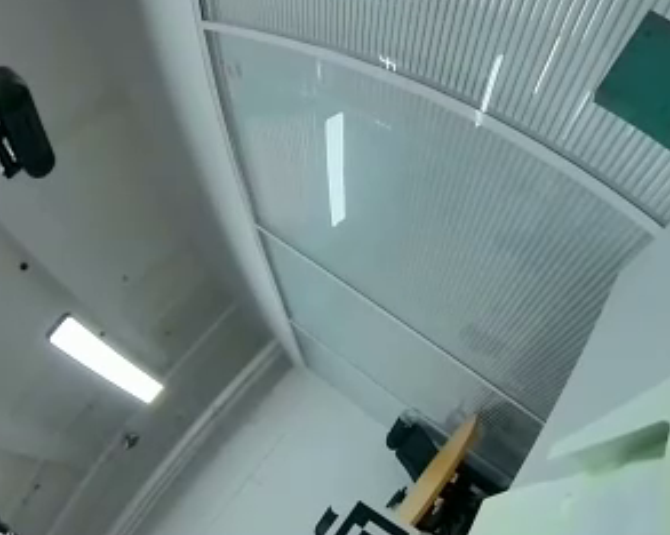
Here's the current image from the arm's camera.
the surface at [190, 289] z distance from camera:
3.80 metres
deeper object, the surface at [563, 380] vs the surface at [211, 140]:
the surface at [211, 140]
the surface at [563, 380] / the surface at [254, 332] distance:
3.57 metres
